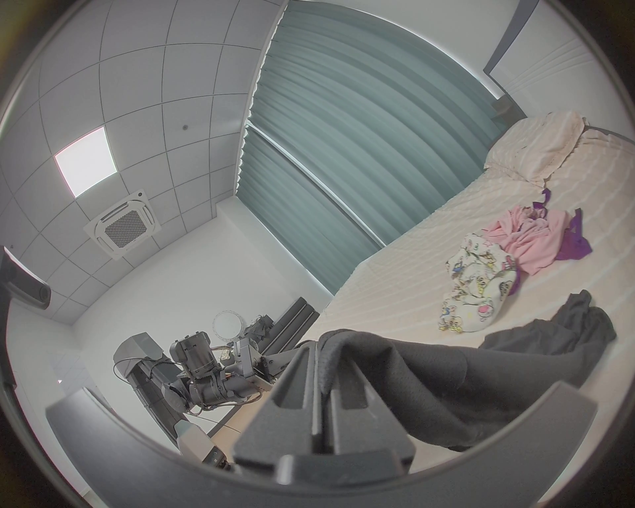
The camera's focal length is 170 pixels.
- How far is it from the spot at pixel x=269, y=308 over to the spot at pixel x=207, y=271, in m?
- 1.309 meters
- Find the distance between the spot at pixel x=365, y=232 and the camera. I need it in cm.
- 202.3 centimeters
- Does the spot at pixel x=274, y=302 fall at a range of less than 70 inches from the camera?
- no
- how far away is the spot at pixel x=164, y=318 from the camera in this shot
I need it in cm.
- 215.3 centimeters
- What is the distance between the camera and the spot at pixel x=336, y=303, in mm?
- 1429 millimeters
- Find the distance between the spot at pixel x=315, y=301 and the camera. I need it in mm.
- 3036 millimeters
